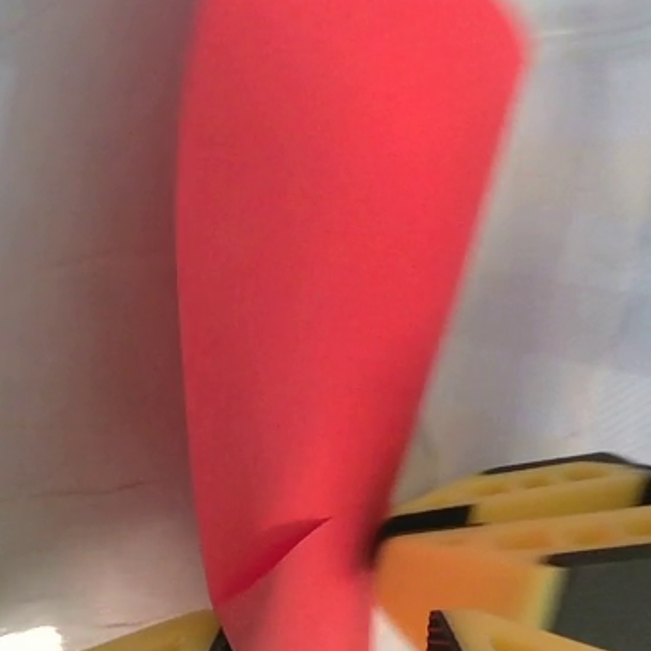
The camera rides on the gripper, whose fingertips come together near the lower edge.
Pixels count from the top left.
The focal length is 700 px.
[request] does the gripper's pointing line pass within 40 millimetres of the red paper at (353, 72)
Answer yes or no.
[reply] no
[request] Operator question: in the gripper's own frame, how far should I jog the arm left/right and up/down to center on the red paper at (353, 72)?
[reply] 3 millimetres to the right / 67 millimetres up
